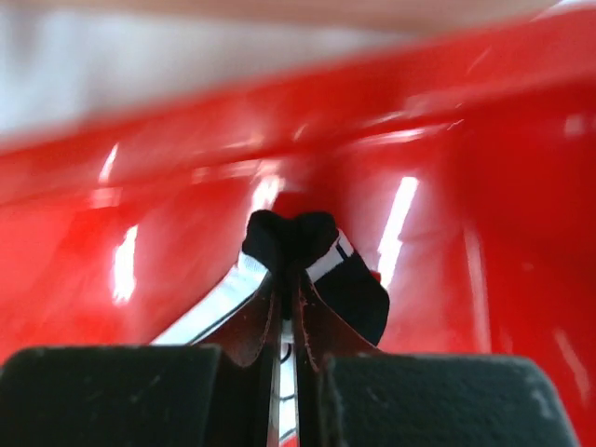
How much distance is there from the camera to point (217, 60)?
0.145 m

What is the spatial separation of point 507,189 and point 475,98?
37 mm

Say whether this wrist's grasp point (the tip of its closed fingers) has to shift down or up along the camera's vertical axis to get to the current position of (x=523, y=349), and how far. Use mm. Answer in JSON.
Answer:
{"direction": "down", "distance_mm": 33}

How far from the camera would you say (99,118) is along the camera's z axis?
6.11 inches

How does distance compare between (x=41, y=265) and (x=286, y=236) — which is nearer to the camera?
(x=286, y=236)

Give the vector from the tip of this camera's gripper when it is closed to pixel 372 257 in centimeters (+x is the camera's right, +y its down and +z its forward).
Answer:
(3.5, -0.7, 0.5)

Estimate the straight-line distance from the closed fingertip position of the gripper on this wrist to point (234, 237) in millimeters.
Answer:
33

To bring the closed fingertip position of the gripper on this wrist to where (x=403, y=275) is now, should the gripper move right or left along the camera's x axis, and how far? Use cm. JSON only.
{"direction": "right", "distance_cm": 4.8}

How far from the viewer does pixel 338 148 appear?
5.84 inches

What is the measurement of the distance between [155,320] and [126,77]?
0.365 ft

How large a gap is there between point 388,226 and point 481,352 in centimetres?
7.1

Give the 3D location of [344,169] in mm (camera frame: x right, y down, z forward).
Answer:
(19, -23, 148)

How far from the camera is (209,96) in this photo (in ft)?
0.491

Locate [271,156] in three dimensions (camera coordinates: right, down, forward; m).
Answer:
(-0.011, -0.030, 0.155)

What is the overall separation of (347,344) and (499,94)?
0.114 m

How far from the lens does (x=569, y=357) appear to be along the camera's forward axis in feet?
0.511

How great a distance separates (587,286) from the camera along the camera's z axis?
0.473ft

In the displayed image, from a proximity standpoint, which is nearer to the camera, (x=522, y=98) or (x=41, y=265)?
(x=522, y=98)

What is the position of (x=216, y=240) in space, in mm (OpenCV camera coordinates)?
(-37, 6, 165)

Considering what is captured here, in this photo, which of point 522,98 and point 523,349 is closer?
point 522,98

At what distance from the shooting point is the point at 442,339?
15.9 centimetres

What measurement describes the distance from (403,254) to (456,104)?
0.062 metres

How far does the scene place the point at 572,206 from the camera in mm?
139

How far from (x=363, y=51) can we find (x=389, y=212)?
63mm

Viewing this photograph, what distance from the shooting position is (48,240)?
17.4 cm
